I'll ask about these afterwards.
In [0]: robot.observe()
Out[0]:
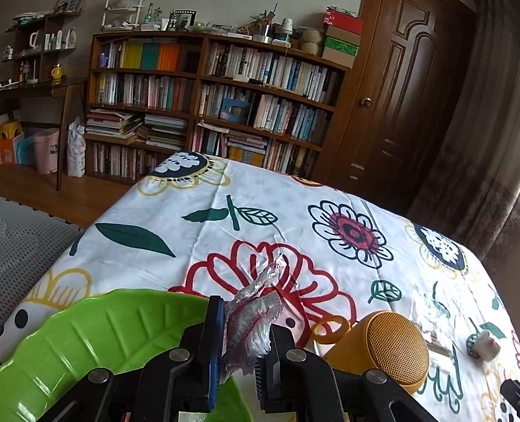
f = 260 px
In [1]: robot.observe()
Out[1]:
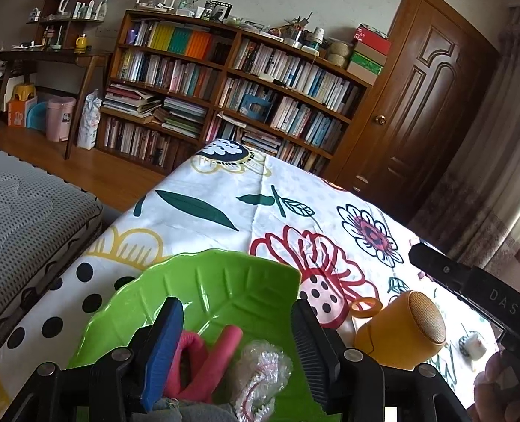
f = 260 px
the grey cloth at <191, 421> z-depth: 0.1 m.
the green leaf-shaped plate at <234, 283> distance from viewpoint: 0.2 m.
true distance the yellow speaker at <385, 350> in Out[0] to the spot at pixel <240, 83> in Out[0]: 1.5 m.
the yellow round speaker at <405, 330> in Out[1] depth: 0.2 m.
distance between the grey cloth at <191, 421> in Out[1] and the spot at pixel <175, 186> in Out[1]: 0.3 m.
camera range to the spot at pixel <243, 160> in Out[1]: 0.5 m.
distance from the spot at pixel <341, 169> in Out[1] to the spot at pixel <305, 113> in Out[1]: 0.5 m.
